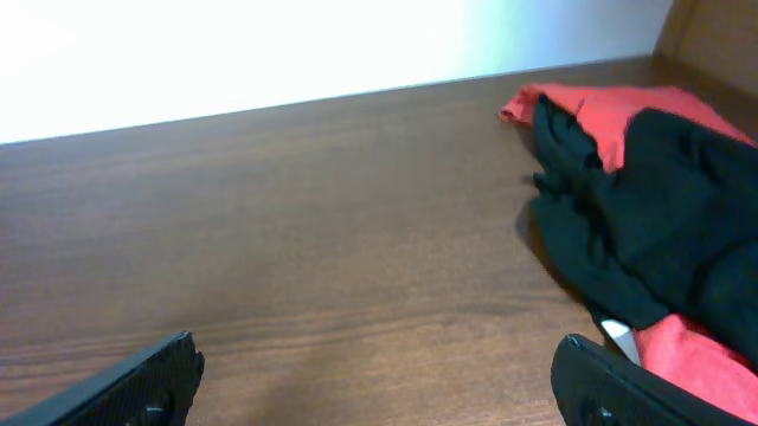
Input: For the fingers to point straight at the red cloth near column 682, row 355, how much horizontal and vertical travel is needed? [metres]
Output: 0.181 m right, 0.100 m down
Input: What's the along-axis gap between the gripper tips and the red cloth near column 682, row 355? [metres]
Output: 0.099 m
